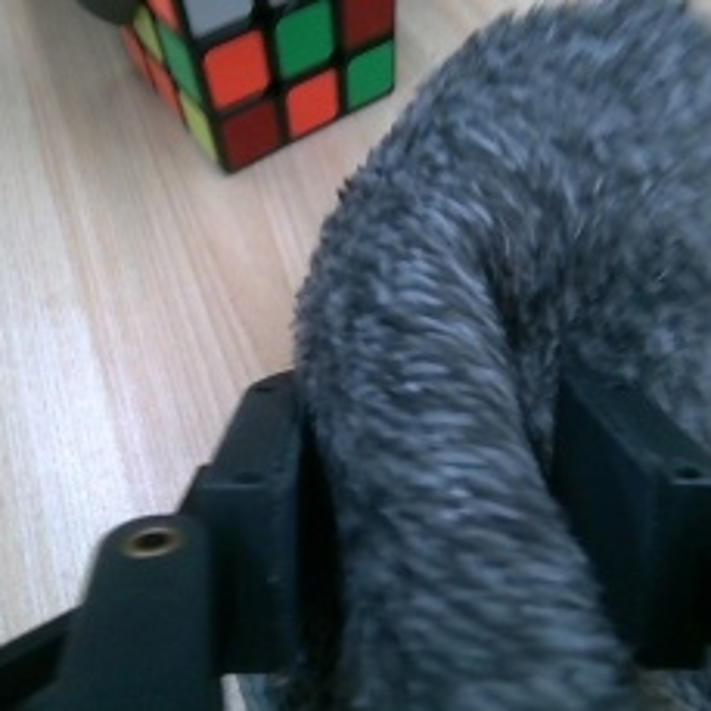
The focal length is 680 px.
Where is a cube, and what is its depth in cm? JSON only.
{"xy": [262, 69], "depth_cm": 15.9}
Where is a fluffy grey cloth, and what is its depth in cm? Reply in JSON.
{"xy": [532, 243], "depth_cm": 9.5}
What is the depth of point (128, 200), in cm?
17.3
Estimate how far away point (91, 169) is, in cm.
17.9
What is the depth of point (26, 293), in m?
0.160
